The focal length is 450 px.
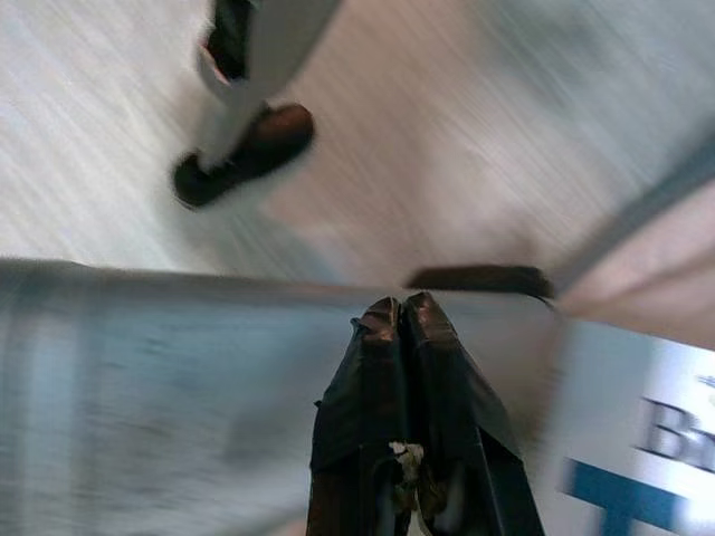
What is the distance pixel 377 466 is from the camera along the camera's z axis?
7.4 cm

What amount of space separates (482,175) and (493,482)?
0.56 metres

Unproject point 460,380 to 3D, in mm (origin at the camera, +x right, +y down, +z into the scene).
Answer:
(17, 20, 74)

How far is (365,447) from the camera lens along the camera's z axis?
0.07 m

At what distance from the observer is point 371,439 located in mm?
76

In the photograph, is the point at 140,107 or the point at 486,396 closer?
the point at 486,396

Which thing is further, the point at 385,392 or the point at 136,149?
the point at 136,149

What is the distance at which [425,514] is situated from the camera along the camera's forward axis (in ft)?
0.23

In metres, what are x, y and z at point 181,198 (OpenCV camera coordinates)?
(-0.219, -0.078, 0.571)

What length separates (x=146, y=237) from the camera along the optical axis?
23.26 inches

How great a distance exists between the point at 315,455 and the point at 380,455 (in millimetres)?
13

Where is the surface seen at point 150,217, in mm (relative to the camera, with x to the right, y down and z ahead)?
(-268, -56, 592)

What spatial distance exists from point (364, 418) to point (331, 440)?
0.039 feet

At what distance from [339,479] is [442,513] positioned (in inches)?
0.63

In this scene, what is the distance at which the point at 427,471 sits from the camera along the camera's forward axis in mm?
66

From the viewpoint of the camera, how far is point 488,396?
0.241ft

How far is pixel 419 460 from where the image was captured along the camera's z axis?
0.235 feet

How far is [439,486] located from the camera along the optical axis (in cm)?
6.5
